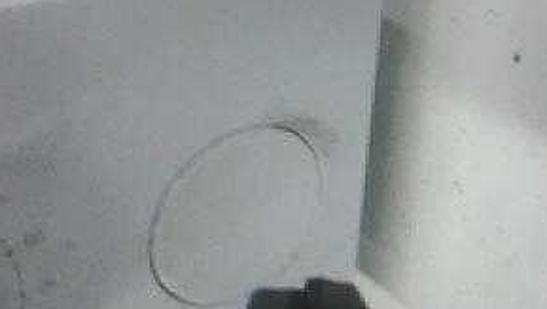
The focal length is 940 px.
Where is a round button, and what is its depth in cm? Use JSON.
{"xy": [237, 213], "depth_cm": 16.2}
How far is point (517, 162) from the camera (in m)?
0.171
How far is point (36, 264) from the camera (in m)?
0.142
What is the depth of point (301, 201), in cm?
17.0
